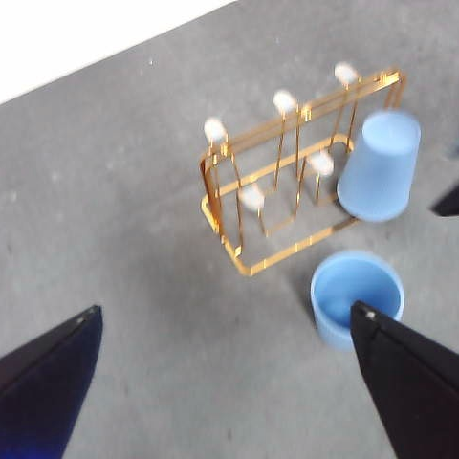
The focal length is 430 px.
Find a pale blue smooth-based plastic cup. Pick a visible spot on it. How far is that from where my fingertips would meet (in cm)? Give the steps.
Where the fingertips would meet: at (226, 317), depth ≈ 13.3 cm
Pale blue smooth-based plastic cup: at (350, 276), depth ≈ 45.0 cm
Ahead = object depth - fingertip depth = 45.0 - 13.3 = 31.7 cm
Right of the fingertips ≈ 12.8 cm
Down from the fingertips ≈ 2.1 cm
Total distance = sqrt(ahead^2 + right^2 + down^2) = sqrt(31.7^2 + 12.8^2 + 2.1^2) = 34.3 cm
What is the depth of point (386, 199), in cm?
49.1
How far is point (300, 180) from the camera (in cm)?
59.0
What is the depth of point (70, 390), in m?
0.108
